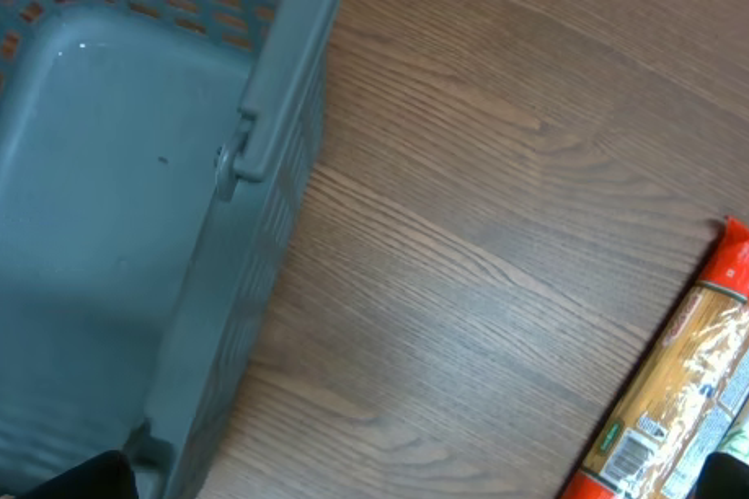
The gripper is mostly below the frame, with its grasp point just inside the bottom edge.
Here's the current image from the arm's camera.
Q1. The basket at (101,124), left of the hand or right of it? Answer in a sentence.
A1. To reach the basket at (101,124), the hand has to go left.

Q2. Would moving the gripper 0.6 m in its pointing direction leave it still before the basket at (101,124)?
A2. No

